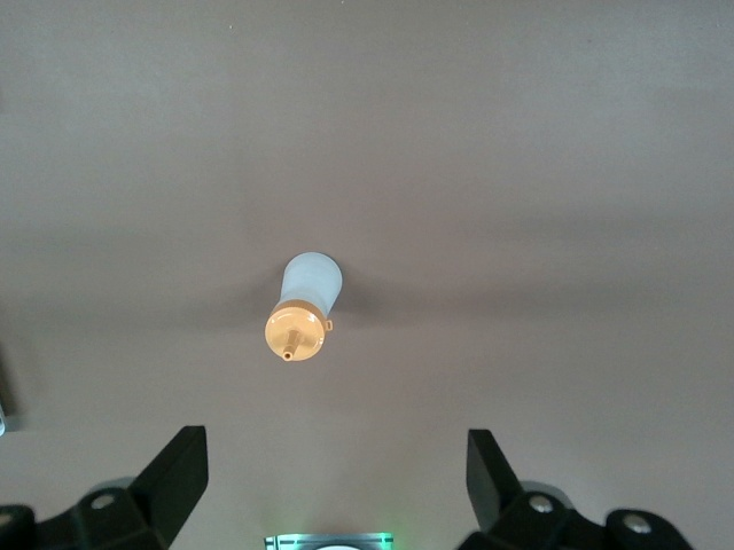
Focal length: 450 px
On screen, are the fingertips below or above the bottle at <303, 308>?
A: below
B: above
A
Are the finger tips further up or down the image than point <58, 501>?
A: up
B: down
A
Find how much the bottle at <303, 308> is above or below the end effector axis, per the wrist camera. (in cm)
Up by 0.5cm
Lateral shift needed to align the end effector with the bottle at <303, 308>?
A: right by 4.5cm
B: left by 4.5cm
B
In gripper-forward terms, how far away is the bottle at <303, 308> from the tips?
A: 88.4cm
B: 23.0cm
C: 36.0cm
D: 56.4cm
B
